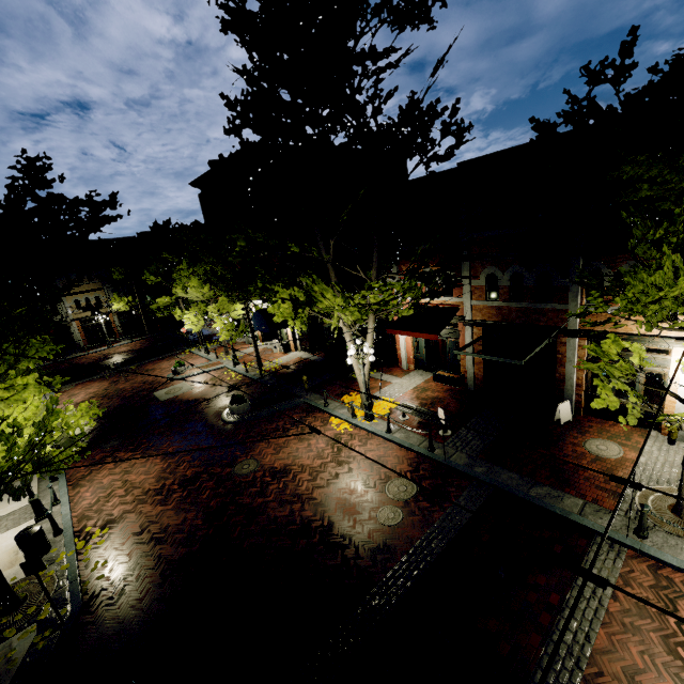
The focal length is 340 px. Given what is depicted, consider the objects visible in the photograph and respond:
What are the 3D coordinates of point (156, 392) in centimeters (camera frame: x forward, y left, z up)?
(2225, 1206, -330)

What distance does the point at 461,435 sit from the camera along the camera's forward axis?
12.8m

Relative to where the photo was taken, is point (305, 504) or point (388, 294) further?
point (388, 294)

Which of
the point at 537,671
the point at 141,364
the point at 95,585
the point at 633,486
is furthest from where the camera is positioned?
the point at 141,364

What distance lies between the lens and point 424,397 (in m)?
16.1

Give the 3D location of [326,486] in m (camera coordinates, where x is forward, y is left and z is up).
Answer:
(11.45, 0.52, -4.85)

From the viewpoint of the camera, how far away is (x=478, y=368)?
1564cm

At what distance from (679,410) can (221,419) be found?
58.0 ft

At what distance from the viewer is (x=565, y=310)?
12266 millimetres

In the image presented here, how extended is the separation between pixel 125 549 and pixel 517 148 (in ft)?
58.0

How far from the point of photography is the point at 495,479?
1044 cm

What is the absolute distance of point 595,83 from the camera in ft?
18.6

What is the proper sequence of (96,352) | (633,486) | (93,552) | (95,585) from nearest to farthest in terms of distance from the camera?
1. (633,486)
2. (95,585)
3. (93,552)
4. (96,352)

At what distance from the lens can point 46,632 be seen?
7.93m

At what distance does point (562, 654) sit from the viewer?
626cm

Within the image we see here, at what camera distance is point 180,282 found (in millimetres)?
25250

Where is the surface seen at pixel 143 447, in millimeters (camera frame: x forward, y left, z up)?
(15781, 9148, -4858)

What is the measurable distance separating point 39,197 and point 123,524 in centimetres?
987

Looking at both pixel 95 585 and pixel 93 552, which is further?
pixel 93 552

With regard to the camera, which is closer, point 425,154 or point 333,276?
point 425,154

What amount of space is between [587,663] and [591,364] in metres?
6.20

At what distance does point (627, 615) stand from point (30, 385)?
14745 millimetres

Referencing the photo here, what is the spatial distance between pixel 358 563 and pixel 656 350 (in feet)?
36.5
